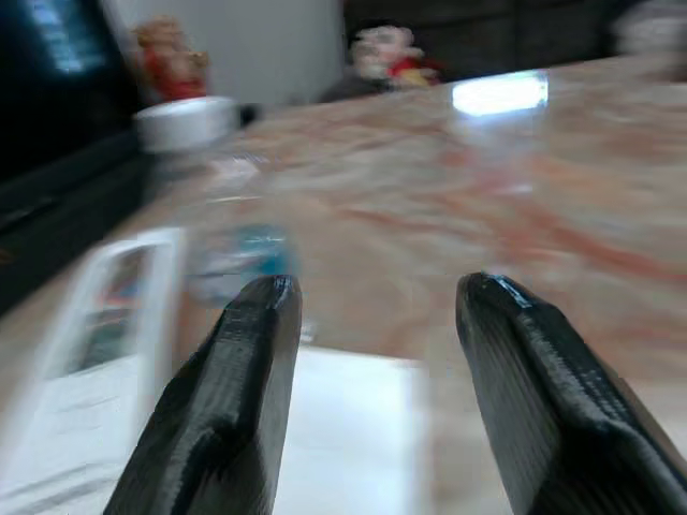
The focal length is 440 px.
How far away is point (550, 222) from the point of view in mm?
319

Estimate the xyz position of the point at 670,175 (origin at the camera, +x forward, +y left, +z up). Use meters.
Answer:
(0.349, -0.261, 0.064)

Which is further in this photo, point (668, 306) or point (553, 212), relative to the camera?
point (553, 212)

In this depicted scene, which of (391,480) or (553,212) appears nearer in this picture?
(391,480)

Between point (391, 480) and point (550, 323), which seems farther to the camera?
point (391, 480)

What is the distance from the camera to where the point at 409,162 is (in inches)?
19.06

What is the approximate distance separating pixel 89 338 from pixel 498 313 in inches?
9.23

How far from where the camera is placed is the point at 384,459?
15.5 centimetres

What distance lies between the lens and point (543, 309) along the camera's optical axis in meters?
0.08

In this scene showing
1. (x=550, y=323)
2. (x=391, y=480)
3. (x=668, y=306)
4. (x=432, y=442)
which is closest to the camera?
(x=550, y=323)

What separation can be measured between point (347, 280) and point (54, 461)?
18.7cm

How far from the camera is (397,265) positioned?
30.8 centimetres

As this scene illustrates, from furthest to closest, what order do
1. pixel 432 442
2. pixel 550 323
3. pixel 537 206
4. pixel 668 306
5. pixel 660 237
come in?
pixel 537 206 → pixel 660 237 → pixel 668 306 → pixel 432 442 → pixel 550 323

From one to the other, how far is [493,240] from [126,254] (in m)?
0.27

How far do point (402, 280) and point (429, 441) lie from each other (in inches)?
4.90

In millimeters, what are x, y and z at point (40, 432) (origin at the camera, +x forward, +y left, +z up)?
(186, 131, -76)

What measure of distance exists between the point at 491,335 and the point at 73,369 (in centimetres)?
21.8

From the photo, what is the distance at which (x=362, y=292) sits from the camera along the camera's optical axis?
28.6 cm

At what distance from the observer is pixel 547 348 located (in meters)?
0.07

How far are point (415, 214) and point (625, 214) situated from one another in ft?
0.50

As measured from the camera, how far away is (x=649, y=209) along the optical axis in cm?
31.0

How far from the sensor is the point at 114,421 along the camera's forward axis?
0.590ft

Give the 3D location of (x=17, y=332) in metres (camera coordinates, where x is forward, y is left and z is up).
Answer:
(0.331, 0.250, -0.059)
